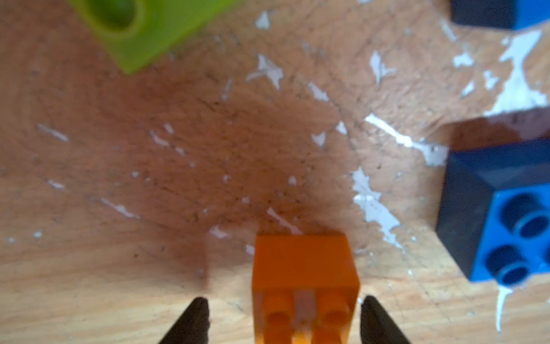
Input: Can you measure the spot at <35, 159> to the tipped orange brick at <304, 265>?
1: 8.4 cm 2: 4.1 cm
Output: 1
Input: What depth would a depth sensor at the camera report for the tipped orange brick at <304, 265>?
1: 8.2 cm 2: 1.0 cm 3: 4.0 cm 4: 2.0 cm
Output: 1
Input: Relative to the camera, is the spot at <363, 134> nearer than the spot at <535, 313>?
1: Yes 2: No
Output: 1
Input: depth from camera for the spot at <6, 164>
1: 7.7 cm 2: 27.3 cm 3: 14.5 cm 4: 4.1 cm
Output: 1
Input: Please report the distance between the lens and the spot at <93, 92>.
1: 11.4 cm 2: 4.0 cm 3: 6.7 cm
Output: 3
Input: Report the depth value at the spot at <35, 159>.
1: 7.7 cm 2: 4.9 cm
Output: 1
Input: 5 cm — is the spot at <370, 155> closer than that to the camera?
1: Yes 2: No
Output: 2
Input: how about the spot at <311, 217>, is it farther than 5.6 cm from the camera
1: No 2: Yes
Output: 2
